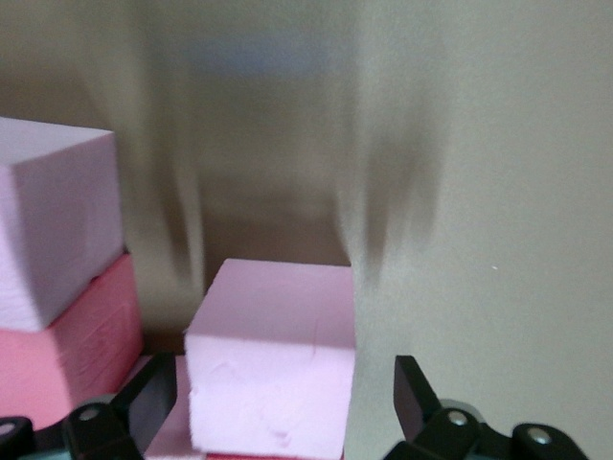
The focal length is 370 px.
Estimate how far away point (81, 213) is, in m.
0.14
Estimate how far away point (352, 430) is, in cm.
22.7
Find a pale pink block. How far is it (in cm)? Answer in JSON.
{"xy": [270, 369], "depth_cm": 13.1}
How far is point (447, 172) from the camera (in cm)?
16.3
